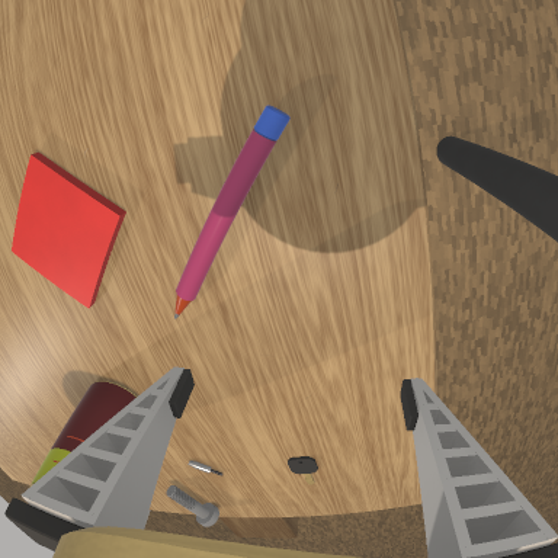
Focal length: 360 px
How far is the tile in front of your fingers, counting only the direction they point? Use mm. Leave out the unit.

103

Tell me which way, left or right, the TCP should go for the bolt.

left

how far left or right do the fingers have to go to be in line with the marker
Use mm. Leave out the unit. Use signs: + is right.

-43

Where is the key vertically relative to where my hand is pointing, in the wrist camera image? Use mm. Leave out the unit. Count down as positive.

221

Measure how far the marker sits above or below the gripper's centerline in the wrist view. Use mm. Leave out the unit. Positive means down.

-31

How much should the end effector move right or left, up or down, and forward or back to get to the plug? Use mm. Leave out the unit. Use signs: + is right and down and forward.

(-116, 234, 107)

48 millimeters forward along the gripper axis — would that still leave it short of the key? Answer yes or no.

yes

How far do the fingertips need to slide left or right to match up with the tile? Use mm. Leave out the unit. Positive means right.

-166

